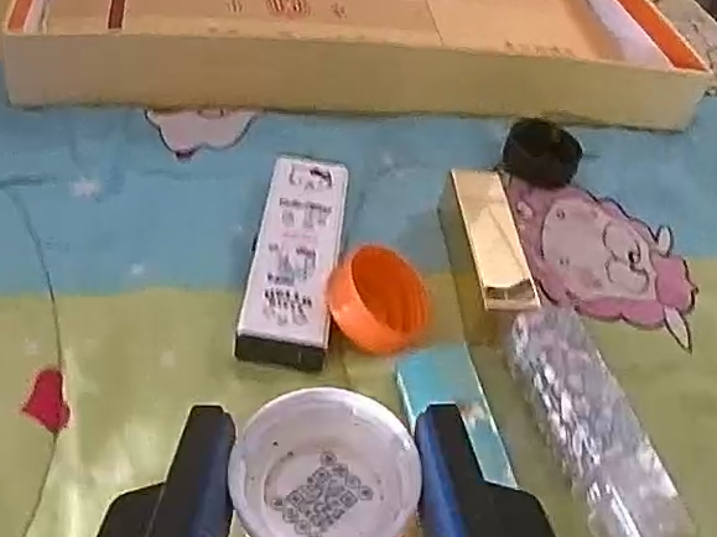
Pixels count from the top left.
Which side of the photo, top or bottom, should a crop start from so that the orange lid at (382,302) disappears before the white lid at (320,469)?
Top

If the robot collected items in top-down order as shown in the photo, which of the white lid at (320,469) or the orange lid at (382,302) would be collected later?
The white lid

